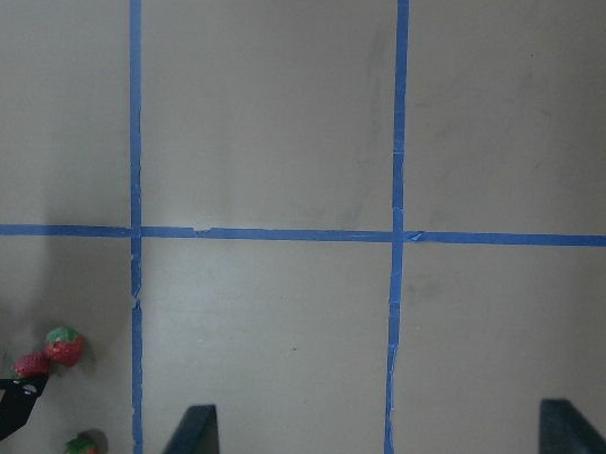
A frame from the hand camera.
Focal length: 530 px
gripper advance to level with the strawberry located at (64, 341) - 0.308 metres
sideways move to the strawberry located at (64, 341) - left: 0.261 metres
